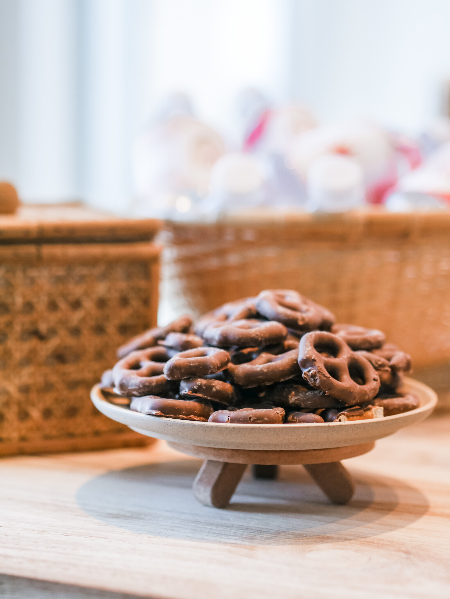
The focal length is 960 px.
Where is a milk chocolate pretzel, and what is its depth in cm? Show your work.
Position in the image: (172, 408)
Opposite edges: (131, 404), (212, 411)
Size in pixels = sqrt((212 - 131)^2 + (411 - 404)^2) = 81 px
Physical size ≈ 4.8 cm
Depth = focal length * physical size / size in pixels = 960 * 4.8 / 81 = 56.9 cm
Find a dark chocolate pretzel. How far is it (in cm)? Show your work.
Position in the image: (244, 333)
Opposite edges: (202, 335), (287, 332)
Size in pixels = sqrt((287 - 202)^2 + (335 - 332)^2) = 85 px
Physical size ≈ 5.2 cm
Depth = focal length * physical size / size in pixels = 960 * 5.2 / 85 = 58.7 cm
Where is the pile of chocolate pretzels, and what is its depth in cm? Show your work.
Position in the image: (262, 366)
Opposite edges: (106, 371), (410, 366)
Size in pixels = sqrt((410 - 106)^2 + (371 - 366)^2) = 304 px
Physical size ≈ 18.5 cm
Depth = focal length * physical size / size in pixels = 960 * 18.5 / 304 = 58.4 cm
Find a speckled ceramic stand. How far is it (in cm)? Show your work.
Position in the image: (271, 445)
Opposite edges: (105, 414), (434, 407)
Size in pixels = sqrt((434 - 105)^2 + (414 - 407)^2) = 329 px
Physical size ≈ 19.8 cm
Depth = focal length * physical size / size in pixels = 960 * 19.8 / 329 = 57.8 cm
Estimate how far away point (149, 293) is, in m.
0.758
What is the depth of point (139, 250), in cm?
74.0
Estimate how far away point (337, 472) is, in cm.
62.3
